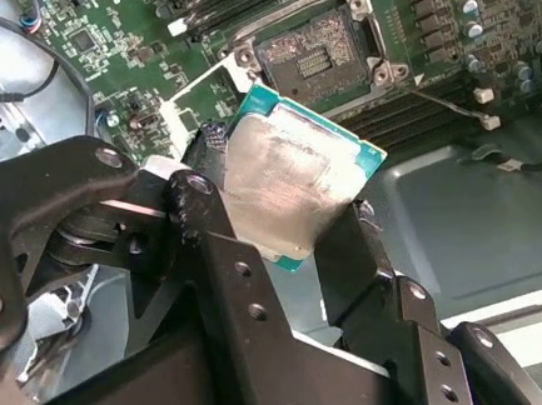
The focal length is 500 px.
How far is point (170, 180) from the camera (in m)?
0.12
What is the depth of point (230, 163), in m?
0.14
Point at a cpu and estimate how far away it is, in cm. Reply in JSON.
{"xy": [289, 180], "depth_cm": 14.5}
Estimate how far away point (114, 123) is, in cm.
32.9
